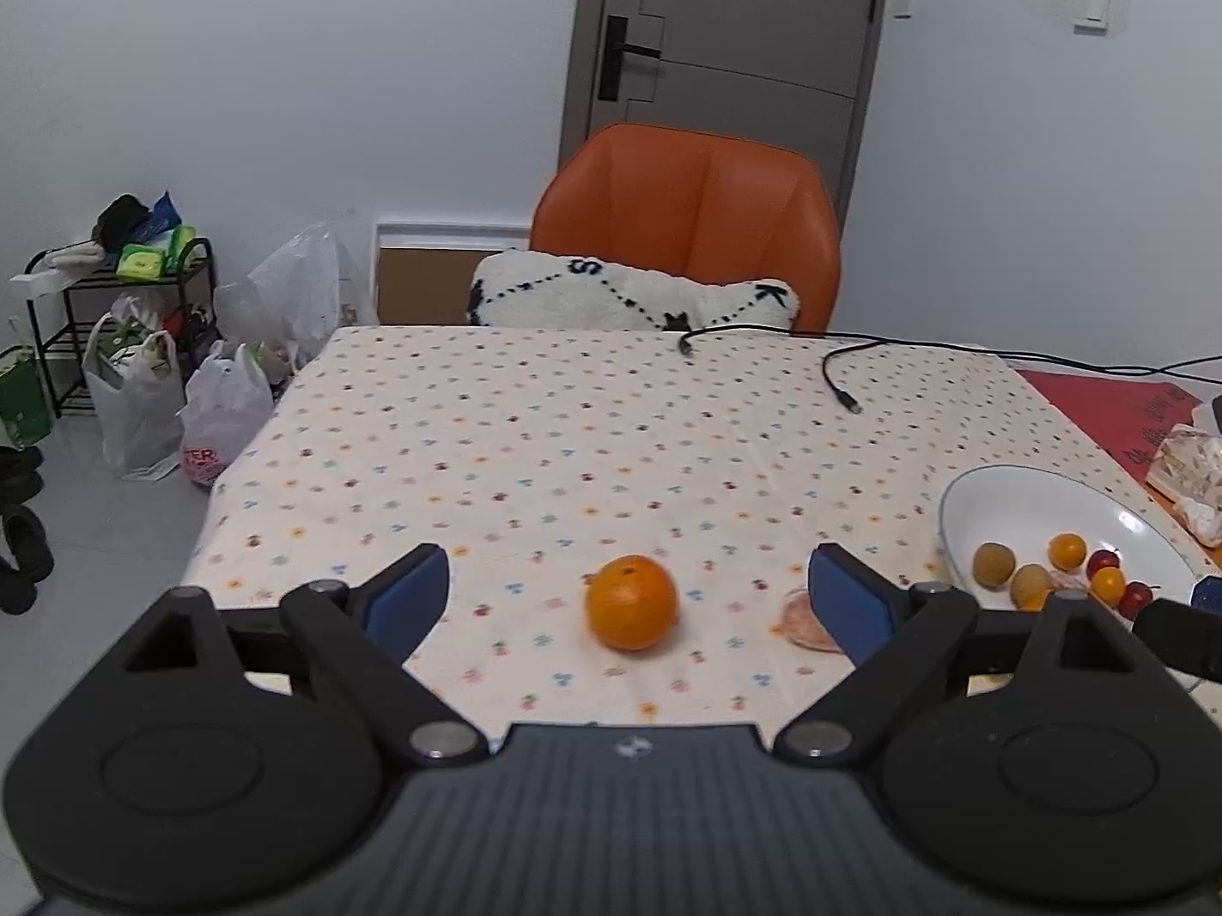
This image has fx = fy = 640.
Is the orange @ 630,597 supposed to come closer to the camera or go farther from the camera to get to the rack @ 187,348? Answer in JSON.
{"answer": "farther"}
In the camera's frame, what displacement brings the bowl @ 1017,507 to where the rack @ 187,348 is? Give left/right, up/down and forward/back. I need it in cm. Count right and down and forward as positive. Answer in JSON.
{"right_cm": -146.7, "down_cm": -21.3, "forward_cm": 106.0}
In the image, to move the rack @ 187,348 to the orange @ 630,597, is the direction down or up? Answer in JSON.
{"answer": "down"}
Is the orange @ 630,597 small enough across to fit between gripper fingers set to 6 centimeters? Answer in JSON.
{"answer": true}
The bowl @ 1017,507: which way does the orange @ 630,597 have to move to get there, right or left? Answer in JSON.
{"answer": "right"}
